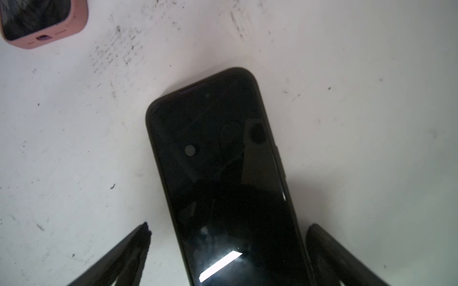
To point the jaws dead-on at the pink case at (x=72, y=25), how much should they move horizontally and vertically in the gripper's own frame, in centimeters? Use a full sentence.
In the tool frame, pointing the fingers straight at the pink case at (x=72, y=25) calls for a shift of 11.4 cm left and 10.5 cm up.

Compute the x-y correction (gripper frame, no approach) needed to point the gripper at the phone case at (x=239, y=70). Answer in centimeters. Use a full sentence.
To center the phone case at (x=239, y=70) on the tool axis, the gripper moves 0.8 cm right and 7.9 cm up.

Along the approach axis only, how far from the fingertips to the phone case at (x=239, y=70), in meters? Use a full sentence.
The forward distance from the fingertips along the approach axis to the phone case at (x=239, y=70) is 0.040 m.

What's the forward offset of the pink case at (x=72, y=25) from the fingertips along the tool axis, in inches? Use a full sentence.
Ignoring sideways offset, the pink case at (x=72, y=25) is ahead of the fingertips along the approach axis by 3.2 in.

